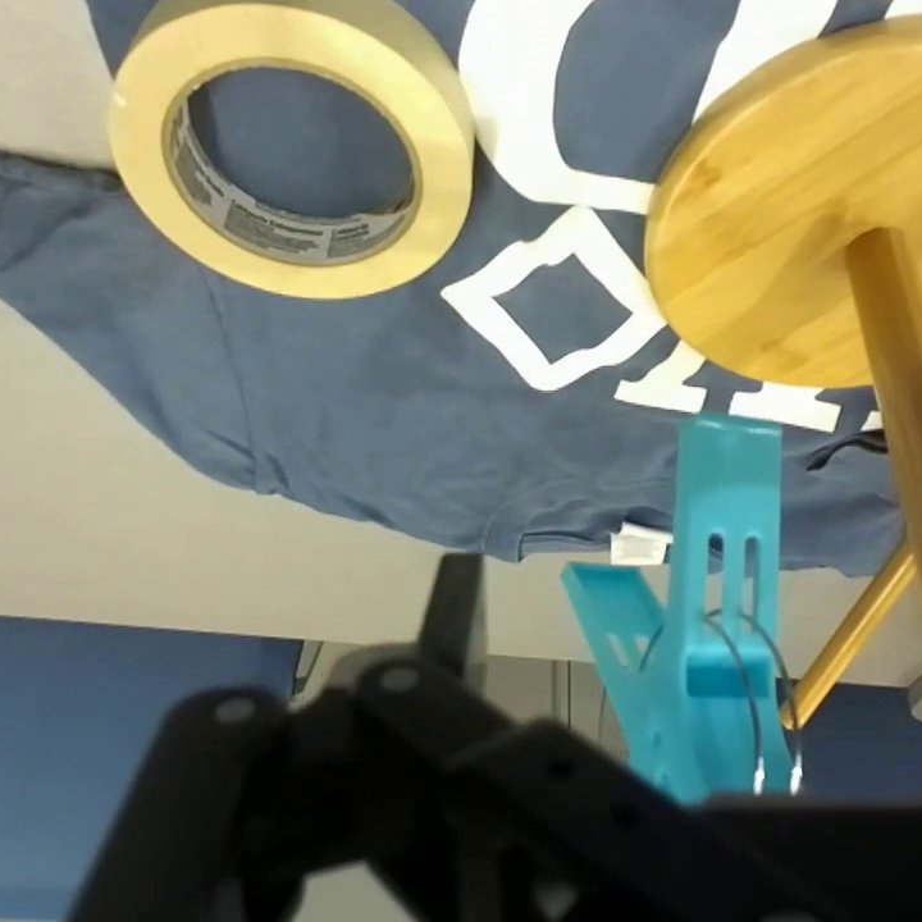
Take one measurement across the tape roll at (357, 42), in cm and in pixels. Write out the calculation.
Actual size: about 11.5 cm
Edges: (113, 149), (473, 149)
Apparent size = 473 - 113 = 360 px
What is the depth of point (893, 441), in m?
0.28
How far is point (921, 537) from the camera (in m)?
0.26
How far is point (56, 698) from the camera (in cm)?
89.2
